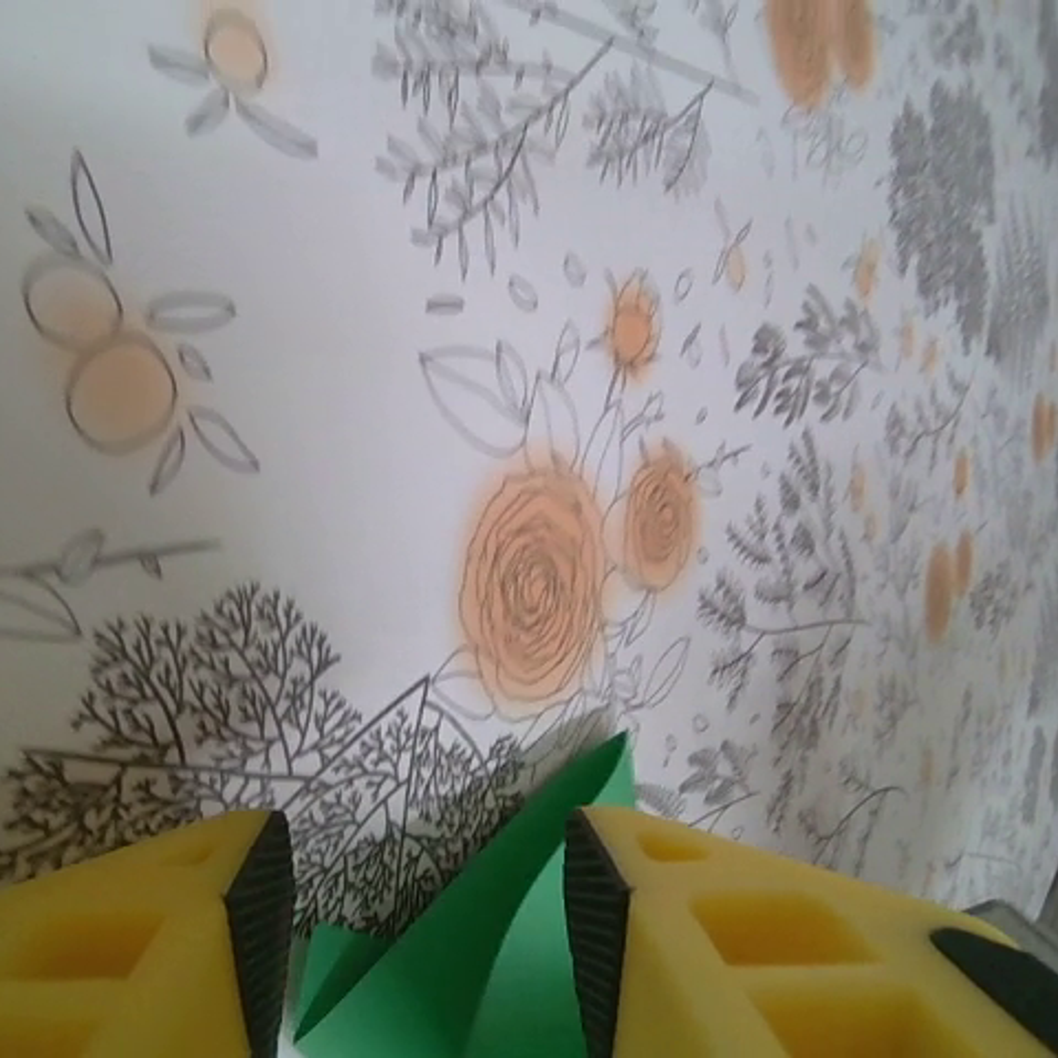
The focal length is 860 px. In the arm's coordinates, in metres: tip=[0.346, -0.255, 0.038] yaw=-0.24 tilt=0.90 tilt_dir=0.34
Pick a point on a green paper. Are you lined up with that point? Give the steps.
Green paper: pixel (472, 948)
Spot straight below the gripper: (301, 801)
Error right in the image: about 0.020 m
Error up in the image: about -0.022 m
Image right, in the arm's axes = (cos(yaw), sin(yaw)) = (cos(-0.24), sin(-0.24)) = (0.971, -0.238)
Image up, in the arm's axes = (-sin(yaw), cos(yaw)) = (0.238, 0.971)
Move = error right * image right + error up * image up = 0.020 * (0.971, -0.238) + (-0.022) * (0.238, 0.971) = (0.014, -0.026) m
Goal = tip + move = (0.346, -0.255) + (0.014, -0.026) = (0.360, -0.281) m
Distance to move = sqrt(0.014^2 + (-0.026)^2) = 0.030 m
Lined up (within 0.02 m)? 0.030 >= 0.02, so no
